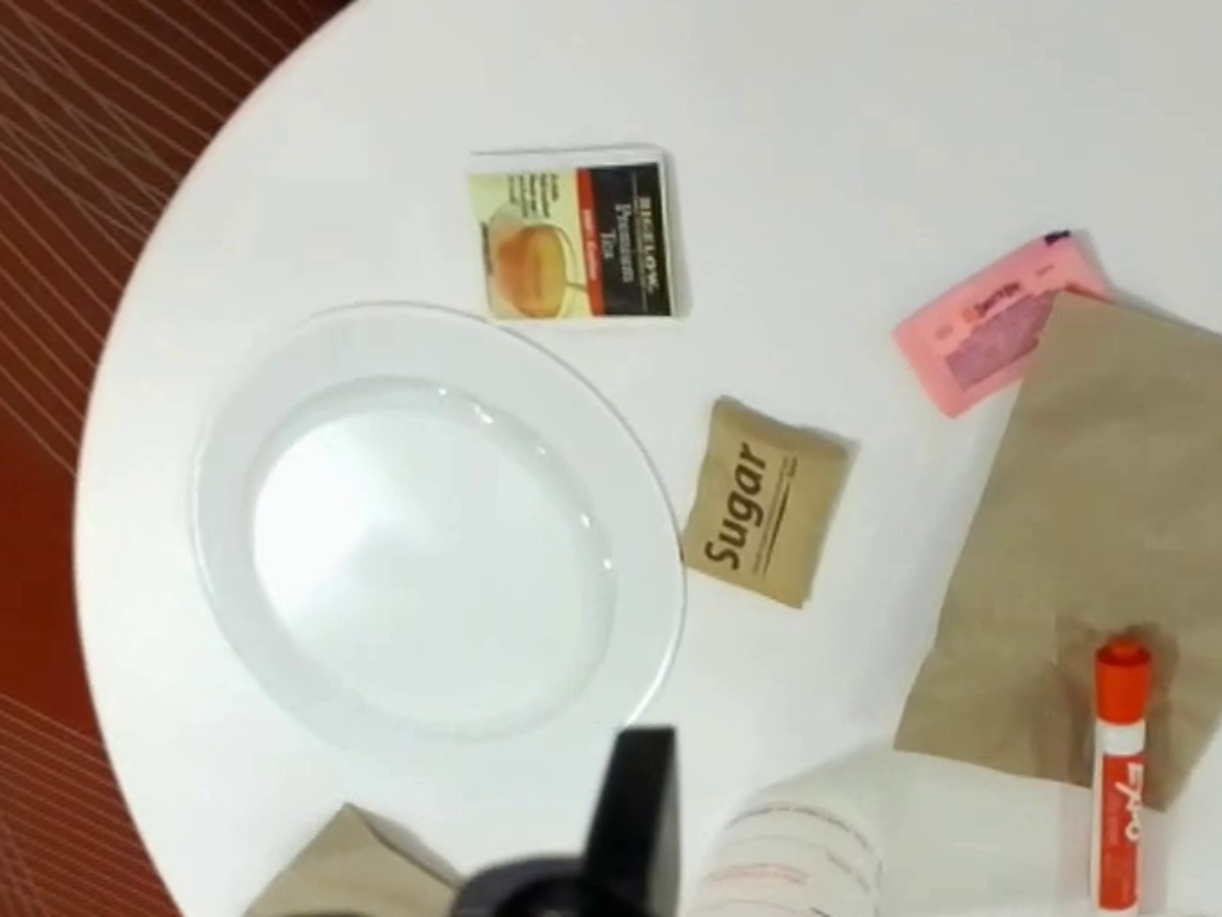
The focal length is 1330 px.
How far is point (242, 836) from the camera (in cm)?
56.1
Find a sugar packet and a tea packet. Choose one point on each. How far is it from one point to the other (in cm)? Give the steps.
Sugar packet: pixel (768, 502), depth ≈ 44.4 cm
Tea packet: pixel (574, 235), depth ≈ 41.7 cm
Difference in the image plane ≈ 10.2 cm
Depth difference = 44.4 − 41.7 = 2.7 cm
Distance = √(difference in the image plane² + depth difference²) = √(10.2² + 2.7²) = 10.6 cm
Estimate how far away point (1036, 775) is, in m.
0.473
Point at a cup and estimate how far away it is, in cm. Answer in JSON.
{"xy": [800, 867], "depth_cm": 44.6}
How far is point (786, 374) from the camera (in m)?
0.430
